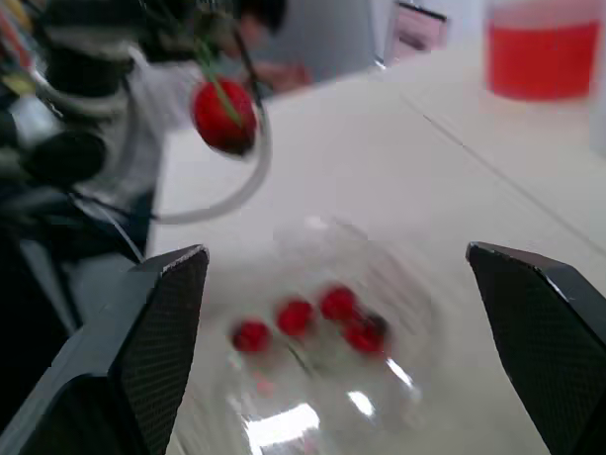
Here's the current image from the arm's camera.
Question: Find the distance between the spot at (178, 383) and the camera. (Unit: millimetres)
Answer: 77 mm

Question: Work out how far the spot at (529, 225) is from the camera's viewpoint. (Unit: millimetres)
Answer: 339 mm

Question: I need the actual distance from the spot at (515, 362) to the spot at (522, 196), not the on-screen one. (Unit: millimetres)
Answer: 338 mm

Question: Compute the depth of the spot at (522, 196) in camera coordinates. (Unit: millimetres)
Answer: 369 mm

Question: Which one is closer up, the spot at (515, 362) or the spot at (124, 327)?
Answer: the spot at (124, 327)

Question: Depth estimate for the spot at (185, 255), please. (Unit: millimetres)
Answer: 87 mm

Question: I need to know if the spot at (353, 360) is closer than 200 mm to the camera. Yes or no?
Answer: no

